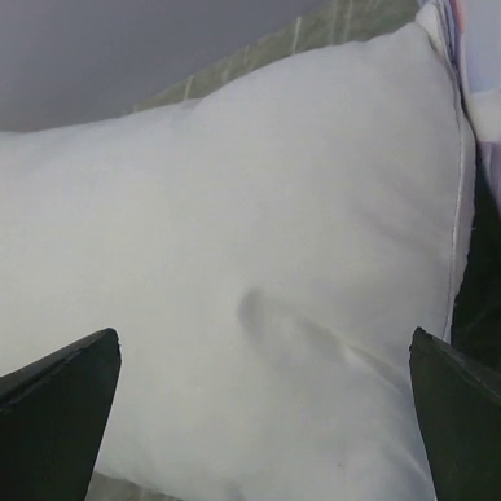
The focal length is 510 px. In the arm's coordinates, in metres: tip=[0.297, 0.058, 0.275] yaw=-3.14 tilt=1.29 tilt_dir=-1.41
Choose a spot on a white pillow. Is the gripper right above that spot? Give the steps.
White pillow: pixel (264, 232)
Spot straight below the gripper: (391, 399)
Error right in the image: about -0.045 m
Error up in the image: about 0.080 m
Image right, in the arm's axes = (cos(yaw), sin(yaw)) = (cos(-3.14), sin(-3.14)) = (-1.000, -0.002)
Image up, in the arm's axes = (-sin(yaw), cos(yaw)) = (0.002, -1.000)
Move = error right * image right + error up * image up = -0.045 * (-1.000, -0.002) + 0.080 * (0.002, -1.000) = (0.045, -0.080) m
Goal = tip + move = (0.297, 0.058) + (0.045, -0.080) = (0.342, -0.022) m
Distance to move = sqrt(0.045^2 + (-0.080)^2) = 0.092 m
Lined up (within 0.02 m)? 0.092 >= 0.02, so no
